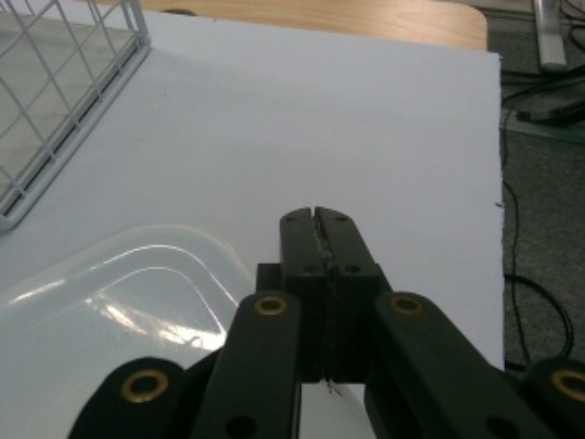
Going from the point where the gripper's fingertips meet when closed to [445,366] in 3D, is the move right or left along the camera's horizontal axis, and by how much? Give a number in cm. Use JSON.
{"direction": "right", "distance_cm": 1.7}

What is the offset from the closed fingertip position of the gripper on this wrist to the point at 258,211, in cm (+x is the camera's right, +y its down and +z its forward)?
(-2.2, -1.1, 8.6)

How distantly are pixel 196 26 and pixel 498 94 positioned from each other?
210 millimetres

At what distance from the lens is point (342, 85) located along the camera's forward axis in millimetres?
251

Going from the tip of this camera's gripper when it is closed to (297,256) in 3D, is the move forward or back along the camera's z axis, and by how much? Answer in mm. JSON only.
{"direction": "back", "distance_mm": 27}

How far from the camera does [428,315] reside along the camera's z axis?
0.070 meters

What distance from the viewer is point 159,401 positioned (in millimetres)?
53

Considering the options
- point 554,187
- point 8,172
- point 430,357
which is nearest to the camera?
point 430,357

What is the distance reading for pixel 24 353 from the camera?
0.533 feet

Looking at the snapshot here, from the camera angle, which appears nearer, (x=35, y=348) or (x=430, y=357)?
(x=430, y=357)

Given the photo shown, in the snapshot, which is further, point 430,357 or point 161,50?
point 161,50

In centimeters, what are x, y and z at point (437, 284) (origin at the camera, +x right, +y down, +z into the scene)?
(6.4, 2.9, 17.9)

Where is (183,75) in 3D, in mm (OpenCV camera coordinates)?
(-71, -94, 257)

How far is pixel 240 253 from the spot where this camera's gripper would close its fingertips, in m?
0.079

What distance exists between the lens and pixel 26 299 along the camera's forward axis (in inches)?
6.90

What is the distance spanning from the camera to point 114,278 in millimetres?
179

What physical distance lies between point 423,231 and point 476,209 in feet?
0.103

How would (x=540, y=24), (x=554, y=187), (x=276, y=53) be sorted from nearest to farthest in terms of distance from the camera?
(x=276, y=53), (x=554, y=187), (x=540, y=24)

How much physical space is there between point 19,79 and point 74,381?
187mm

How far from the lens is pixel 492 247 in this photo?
0.189 metres

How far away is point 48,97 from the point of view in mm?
229

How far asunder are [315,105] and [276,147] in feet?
0.134

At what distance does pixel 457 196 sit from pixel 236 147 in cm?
12.0

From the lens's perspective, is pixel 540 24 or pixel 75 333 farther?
pixel 540 24

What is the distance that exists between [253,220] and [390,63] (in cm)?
14.9

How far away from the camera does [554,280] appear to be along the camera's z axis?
0.653 m

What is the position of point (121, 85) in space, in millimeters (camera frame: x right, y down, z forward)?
(-110, -86, 250)
